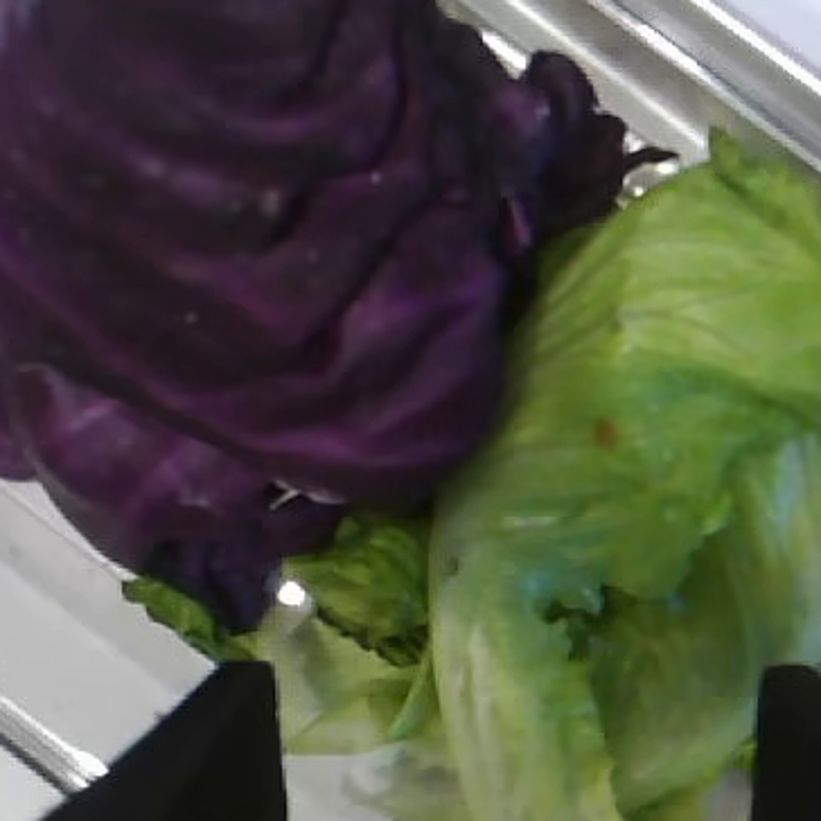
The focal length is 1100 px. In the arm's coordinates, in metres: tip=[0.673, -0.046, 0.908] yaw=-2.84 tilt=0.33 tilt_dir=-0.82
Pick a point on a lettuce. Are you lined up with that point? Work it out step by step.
Lettuce: pixel (718, 438)
Spot straight below the gripper: (562, 639)
Offset right in the image ≈ 0.022 m
Offset up in the image ≈ 0.032 m
Image right, in the arm's axes = (cos(yaw), sin(yaw)) = (cos(-2.84), sin(-2.84)) = (-0.955, -0.297)
Image up, in the arm's axes = (-sin(yaw), cos(yaw)) = (0.297, -0.955)
Move = offset right × image right + offset up × image up = 0.022 × (-0.955, -0.297) + 0.032 × (0.297, -0.955) = (-0.012, -0.037) m
Target = tip + move = (0.673, -0.046) + (-0.012, -0.037) = (0.661, -0.083) m
Distance to move = √((-0.012)² + (-0.037)²) = 0.039 m
Lined up (within 0.02 m)? 0.039 ≥ 0.02, so no
